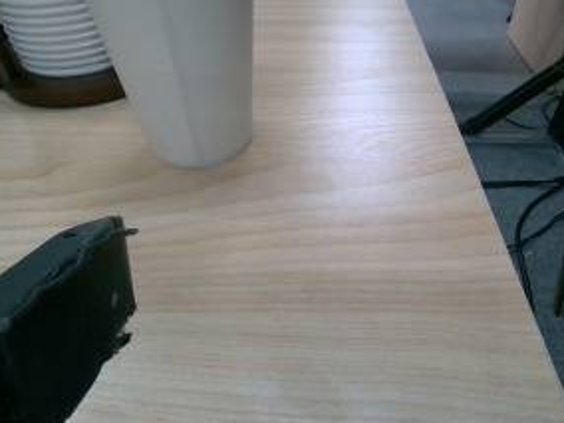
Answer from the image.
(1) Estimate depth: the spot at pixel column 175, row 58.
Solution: 16.8 cm
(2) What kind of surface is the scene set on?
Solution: It is a light tabletop with a wood-grain pattern.
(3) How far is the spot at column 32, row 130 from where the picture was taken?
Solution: 24.5 cm
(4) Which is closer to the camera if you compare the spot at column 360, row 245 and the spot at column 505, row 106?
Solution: the spot at column 360, row 245
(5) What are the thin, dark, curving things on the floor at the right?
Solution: They look like black cables.
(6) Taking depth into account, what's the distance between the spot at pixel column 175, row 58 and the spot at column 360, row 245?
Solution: 10.2 cm
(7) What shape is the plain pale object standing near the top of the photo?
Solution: Round, tapering toward the bottom
